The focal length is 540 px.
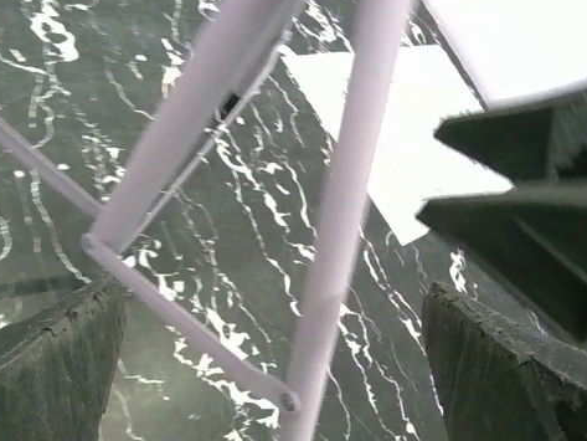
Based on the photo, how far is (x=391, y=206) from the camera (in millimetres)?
493

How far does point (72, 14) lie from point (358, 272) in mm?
293

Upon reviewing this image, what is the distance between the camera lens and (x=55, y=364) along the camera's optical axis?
10.2cm

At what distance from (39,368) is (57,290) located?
215mm

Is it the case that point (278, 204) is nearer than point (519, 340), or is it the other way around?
point (519, 340)

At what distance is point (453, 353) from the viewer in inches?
4.87

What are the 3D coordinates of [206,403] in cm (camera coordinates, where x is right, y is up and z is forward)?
(-5.0, -10.6, 30.8)

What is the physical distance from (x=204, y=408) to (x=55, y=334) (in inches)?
8.70

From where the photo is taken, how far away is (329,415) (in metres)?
0.349

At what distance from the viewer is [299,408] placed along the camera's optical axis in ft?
0.617

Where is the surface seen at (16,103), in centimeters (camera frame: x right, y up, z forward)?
(-17.5, 7.4, 33.5)

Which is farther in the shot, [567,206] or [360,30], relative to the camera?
[567,206]

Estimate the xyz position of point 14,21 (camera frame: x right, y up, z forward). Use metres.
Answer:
(-0.193, 0.137, 0.365)

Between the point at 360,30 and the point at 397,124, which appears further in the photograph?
the point at 397,124

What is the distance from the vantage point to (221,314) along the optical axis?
0.342 m

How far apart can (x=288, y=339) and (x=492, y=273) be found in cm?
18.1

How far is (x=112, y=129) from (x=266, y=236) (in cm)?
13.1

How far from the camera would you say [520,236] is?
0.200 metres

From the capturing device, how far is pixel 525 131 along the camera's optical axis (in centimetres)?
25.6

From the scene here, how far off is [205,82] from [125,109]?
0.214 meters

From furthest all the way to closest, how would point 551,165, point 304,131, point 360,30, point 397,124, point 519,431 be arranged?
1. point 397,124
2. point 304,131
3. point 551,165
4. point 360,30
5. point 519,431

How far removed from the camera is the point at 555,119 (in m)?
0.250

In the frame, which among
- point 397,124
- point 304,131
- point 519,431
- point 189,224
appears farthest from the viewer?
point 397,124
